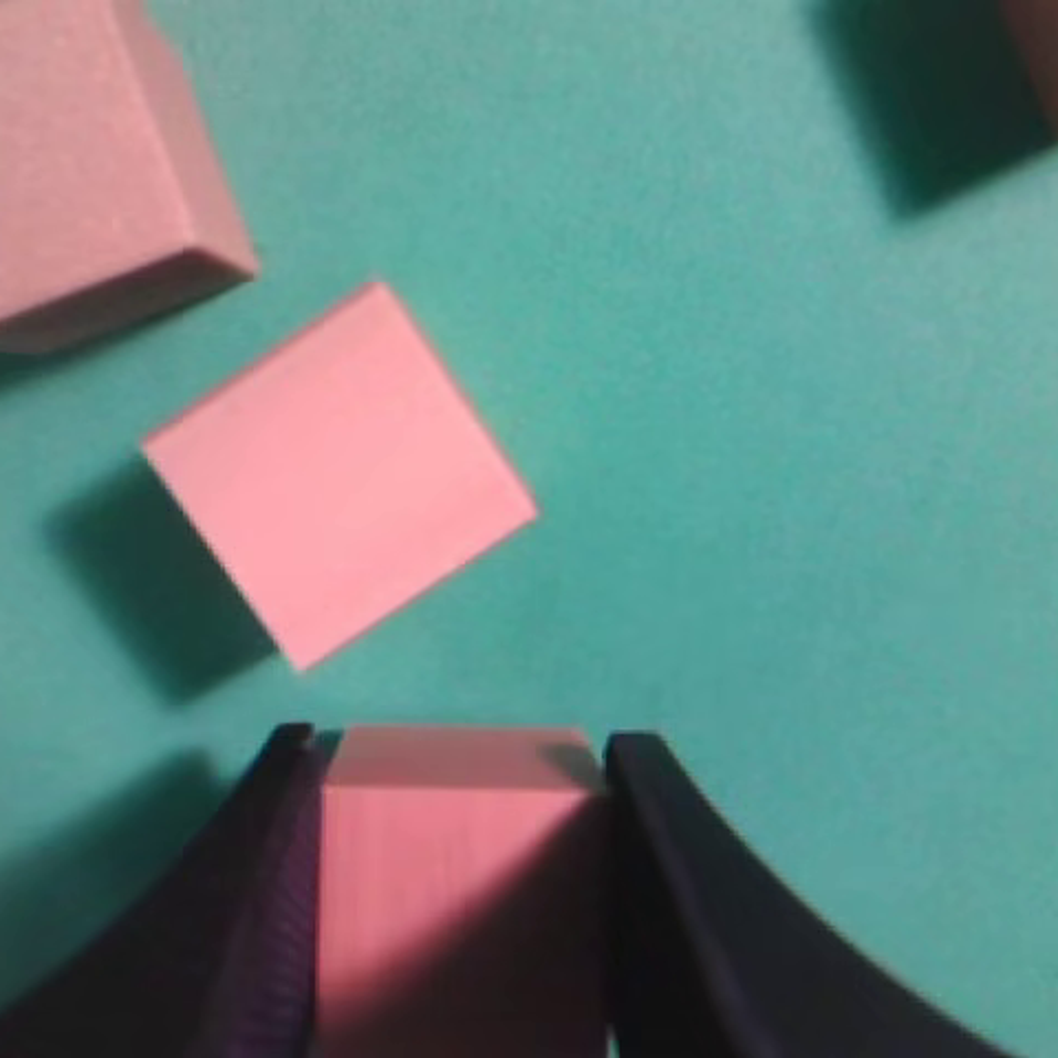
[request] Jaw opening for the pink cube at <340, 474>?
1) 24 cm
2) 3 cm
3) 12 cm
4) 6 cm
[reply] 2
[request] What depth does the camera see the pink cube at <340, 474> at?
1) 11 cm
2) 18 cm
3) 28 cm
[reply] 1
